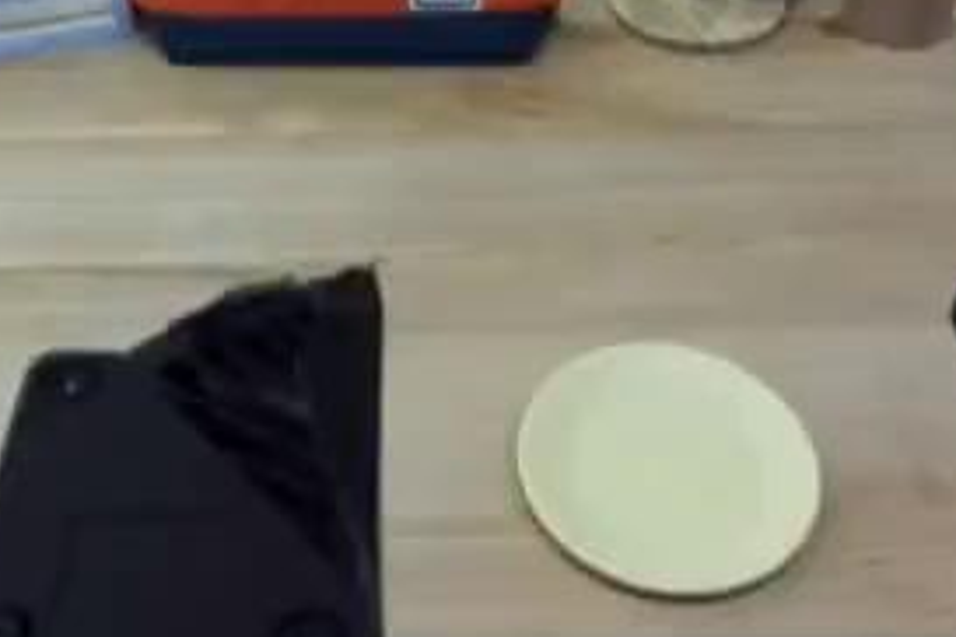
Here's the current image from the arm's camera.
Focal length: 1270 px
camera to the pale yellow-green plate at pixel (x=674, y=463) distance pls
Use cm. 50 centimetres
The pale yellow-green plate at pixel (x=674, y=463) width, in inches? 5 inches
